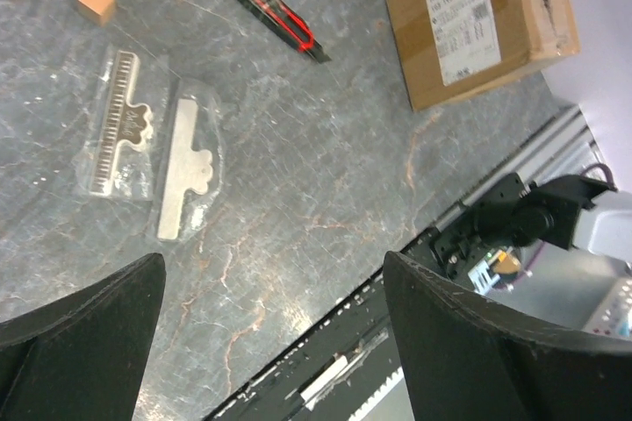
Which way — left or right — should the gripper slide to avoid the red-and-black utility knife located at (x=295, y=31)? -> left
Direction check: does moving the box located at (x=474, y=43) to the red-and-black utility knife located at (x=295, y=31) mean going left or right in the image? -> left
